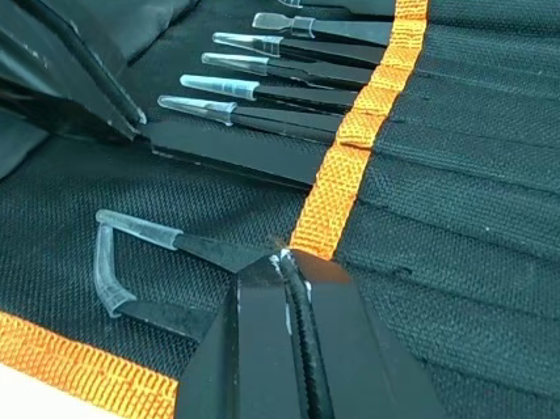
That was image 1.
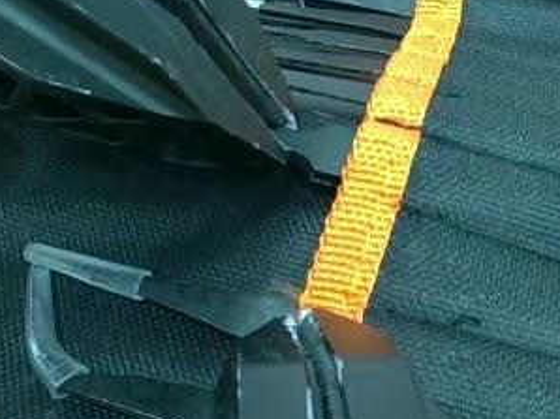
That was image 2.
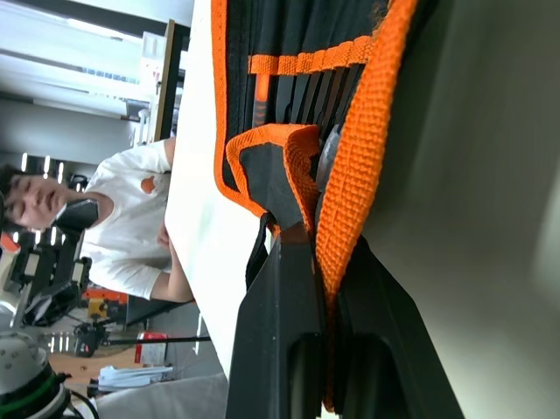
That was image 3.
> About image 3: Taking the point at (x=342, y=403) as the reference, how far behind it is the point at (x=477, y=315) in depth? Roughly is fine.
23 mm.
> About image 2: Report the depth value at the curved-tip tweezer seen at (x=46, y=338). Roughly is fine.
111 mm.
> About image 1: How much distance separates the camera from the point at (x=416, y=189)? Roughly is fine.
126 mm.
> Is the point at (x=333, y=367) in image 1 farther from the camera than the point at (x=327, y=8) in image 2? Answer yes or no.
No.
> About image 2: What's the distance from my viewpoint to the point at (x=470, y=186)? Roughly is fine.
123 mm.
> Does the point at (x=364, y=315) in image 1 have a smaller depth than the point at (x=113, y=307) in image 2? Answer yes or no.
Yes.
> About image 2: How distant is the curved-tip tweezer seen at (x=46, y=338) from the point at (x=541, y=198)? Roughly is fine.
80 mm.
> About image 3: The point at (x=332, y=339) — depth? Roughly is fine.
64 mm.
